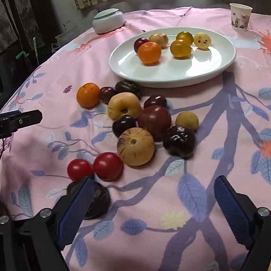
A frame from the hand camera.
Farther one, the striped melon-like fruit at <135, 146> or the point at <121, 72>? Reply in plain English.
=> The point at <121, 72> sits farther back.
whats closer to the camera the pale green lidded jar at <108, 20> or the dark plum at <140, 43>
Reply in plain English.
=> The dark plum is nearer the lens.
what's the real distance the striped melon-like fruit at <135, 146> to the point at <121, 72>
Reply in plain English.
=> About 0.194 m.
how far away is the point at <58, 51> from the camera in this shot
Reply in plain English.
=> Roughly 0.575 m from the viewpoint.
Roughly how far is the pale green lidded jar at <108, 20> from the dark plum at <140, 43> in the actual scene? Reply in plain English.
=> It comes to 0.360 m.
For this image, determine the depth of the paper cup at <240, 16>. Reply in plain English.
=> The depth is 0.324 m.
